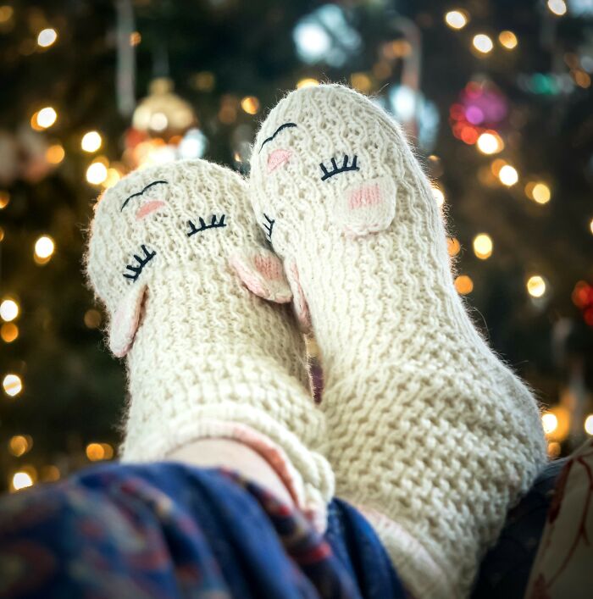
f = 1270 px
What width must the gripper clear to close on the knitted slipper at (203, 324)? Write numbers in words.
ten centimetres

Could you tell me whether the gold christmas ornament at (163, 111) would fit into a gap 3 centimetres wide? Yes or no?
no

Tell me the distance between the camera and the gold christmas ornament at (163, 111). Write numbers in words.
one hundred twenty-seven centimetres

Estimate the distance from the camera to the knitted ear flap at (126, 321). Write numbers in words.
seventy-two centimetres

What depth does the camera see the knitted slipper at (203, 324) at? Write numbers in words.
sixty-eight centimetres

